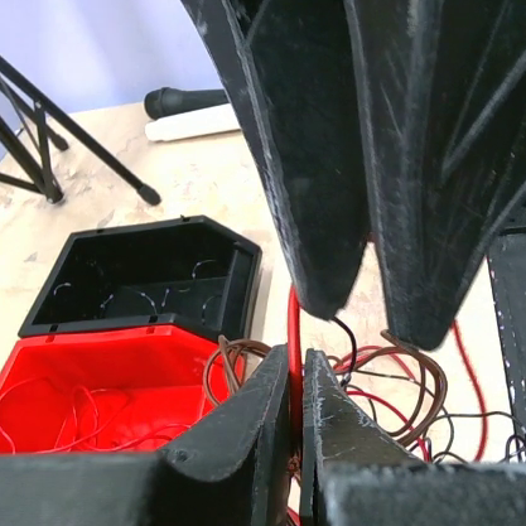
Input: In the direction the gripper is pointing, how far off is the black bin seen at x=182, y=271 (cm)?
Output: about 25.4 cm
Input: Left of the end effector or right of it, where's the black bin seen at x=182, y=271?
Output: left
